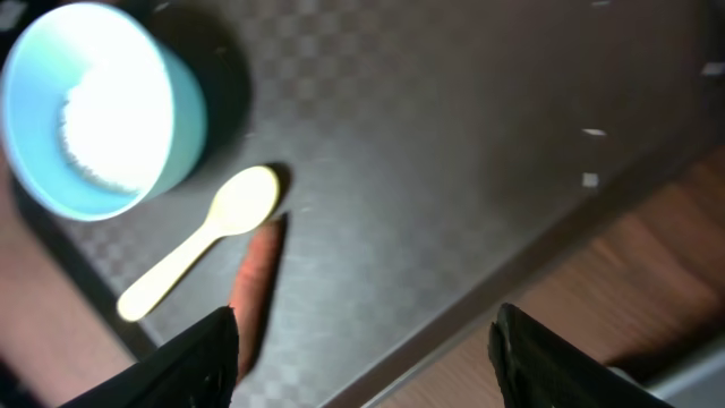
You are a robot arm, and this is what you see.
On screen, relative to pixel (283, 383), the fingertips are higher.
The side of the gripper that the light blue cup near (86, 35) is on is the left.
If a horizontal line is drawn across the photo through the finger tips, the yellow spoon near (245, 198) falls above it.
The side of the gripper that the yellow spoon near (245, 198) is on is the left.
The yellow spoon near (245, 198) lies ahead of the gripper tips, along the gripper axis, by 14.3 cm.
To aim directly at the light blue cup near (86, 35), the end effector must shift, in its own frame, up.
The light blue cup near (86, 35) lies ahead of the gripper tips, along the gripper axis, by 15.9 cm.
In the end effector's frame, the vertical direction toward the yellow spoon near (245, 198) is down.
